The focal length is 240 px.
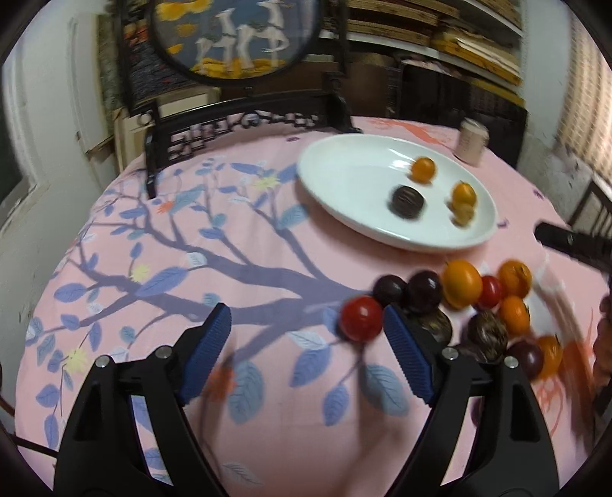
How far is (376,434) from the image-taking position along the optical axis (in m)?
0.102

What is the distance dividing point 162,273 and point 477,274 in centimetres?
27.7

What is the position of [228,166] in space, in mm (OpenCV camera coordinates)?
(-115, -112, 324)

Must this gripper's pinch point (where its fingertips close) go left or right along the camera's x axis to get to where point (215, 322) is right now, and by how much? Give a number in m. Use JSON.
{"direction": "left", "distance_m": 0.040}

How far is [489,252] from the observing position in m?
0.212

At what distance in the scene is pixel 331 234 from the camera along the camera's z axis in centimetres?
22.4

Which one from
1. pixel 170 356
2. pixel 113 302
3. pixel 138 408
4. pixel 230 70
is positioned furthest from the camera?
pixel 230 70

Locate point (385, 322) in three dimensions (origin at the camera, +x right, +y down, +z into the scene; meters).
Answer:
(0.042, 0.042, 0.113)

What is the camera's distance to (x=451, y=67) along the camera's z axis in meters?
0.883

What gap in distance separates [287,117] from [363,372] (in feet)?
1.393

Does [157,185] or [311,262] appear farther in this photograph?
[157,185]

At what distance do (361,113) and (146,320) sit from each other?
1195 mm

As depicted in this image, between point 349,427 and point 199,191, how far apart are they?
0.304 meters

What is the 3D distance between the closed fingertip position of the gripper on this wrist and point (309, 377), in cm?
5.2

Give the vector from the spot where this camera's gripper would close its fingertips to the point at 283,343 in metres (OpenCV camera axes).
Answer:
(-0.015, 0.034, 0.019)

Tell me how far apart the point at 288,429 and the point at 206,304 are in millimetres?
113

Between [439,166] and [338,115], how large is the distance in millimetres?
223

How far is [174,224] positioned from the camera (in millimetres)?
242

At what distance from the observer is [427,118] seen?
986 mm

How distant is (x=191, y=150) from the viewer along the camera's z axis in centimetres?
35.1

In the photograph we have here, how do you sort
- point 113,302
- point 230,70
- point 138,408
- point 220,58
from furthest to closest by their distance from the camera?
point 230,70, point 220,58, point 113,302, point 138,408

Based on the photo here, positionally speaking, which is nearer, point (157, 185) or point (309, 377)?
point (309, 377)

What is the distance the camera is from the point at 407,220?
23.7 cm

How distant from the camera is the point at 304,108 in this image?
0.403 m

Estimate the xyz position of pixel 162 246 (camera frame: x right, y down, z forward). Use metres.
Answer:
(-0.152, 0.004, 0.217)

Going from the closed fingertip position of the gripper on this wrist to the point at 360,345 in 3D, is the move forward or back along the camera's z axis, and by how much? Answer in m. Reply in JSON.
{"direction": "forward", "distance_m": 0.019}

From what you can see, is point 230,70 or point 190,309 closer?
point 190,309
